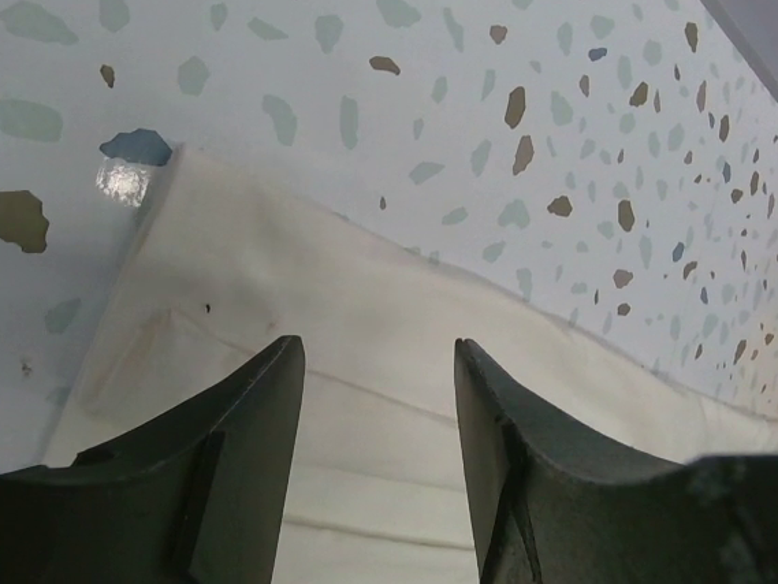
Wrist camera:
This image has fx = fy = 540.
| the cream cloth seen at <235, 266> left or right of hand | left |
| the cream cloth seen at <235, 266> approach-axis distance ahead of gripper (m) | 0.04 |
